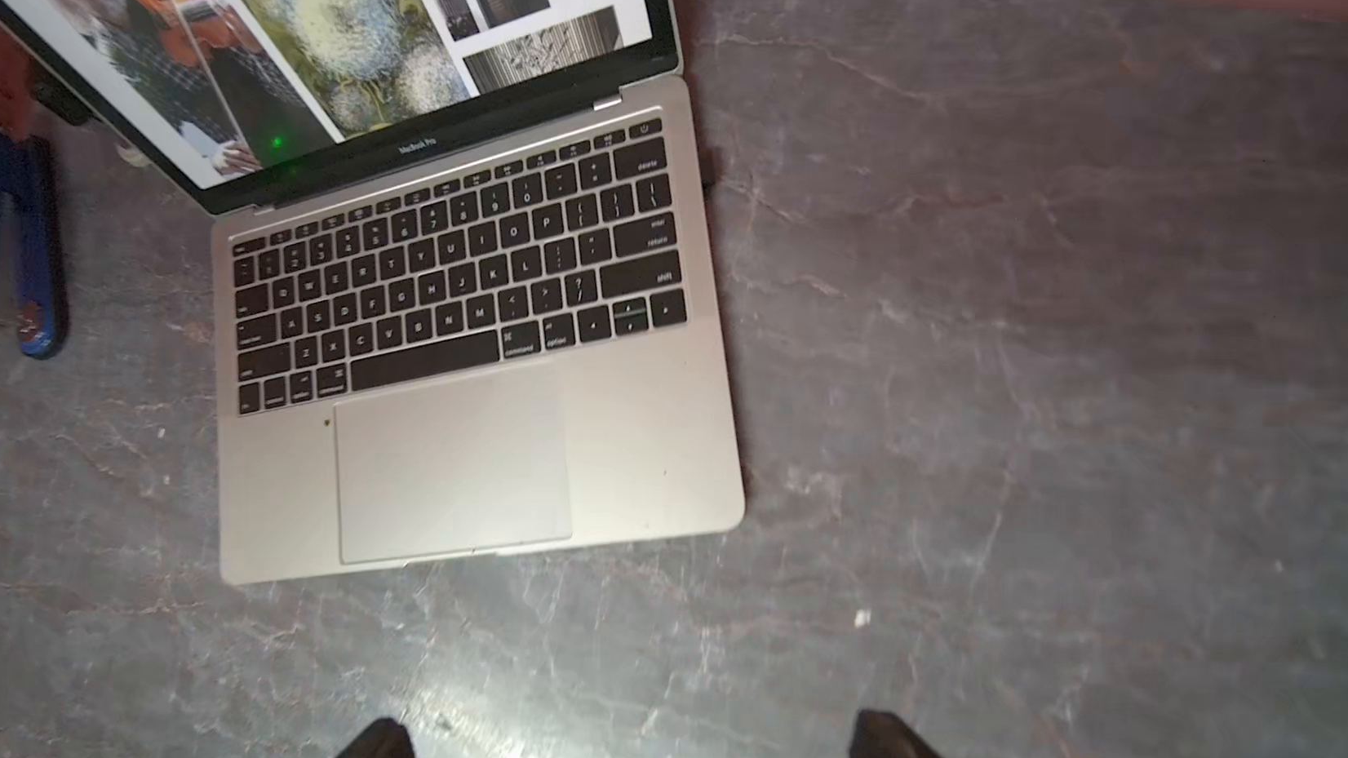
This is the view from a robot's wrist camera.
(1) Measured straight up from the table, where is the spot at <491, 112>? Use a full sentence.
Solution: Relative to the table, the height of the spot at <491, 112> is 16 mm.
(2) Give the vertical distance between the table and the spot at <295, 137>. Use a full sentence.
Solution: Relative to the table, the height of the spot at <295, 137> is 33 mm.
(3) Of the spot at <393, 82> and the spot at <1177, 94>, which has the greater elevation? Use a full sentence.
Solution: The one that's higher is the spot at <393, 82>.
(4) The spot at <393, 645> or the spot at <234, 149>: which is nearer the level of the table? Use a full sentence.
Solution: Of the spot at <393, 645> and the spot at <234, 149>, the spot at <393, 645> is lower.
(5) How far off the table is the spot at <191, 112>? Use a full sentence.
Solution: Measured up from the table, the spot at <191, 112> is at 58 mm.
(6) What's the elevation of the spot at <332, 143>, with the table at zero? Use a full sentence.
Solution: Measured up from the table, the spot at <332, 143> is at 26 mm.
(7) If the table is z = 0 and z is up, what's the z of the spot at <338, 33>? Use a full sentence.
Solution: Relative to the table, the height of the spot at <338, 33> is 66 mm.
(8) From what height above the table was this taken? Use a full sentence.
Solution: The lens's height over the table is 270 mm.
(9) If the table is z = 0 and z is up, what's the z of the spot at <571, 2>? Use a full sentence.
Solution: The spot at <571, 2> is 47 mm above the table.
